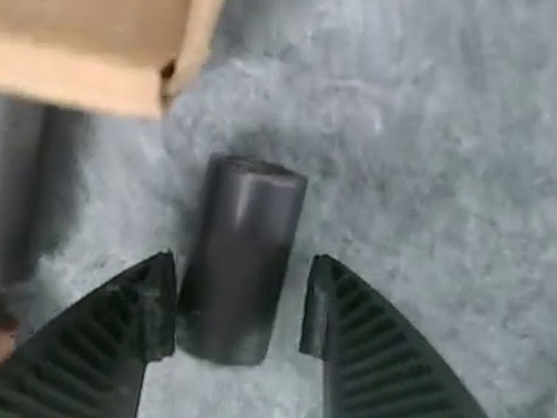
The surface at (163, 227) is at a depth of 0.130 meters.
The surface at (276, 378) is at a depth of 0.138 meters.
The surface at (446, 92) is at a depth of 0.129 meters.
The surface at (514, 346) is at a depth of 0.141 meters.
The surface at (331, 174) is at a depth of 0.131 meters.
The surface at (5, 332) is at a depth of 0.119 meters.
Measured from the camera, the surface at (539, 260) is 0.138 meters away.
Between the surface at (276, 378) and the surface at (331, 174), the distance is 0.043 meters.
